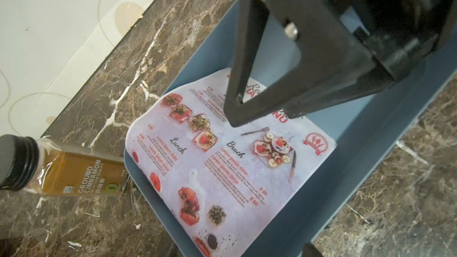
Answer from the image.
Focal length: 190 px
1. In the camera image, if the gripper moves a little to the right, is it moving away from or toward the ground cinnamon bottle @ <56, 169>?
away from
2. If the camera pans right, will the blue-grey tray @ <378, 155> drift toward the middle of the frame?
yes
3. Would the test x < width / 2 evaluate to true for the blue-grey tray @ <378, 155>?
no
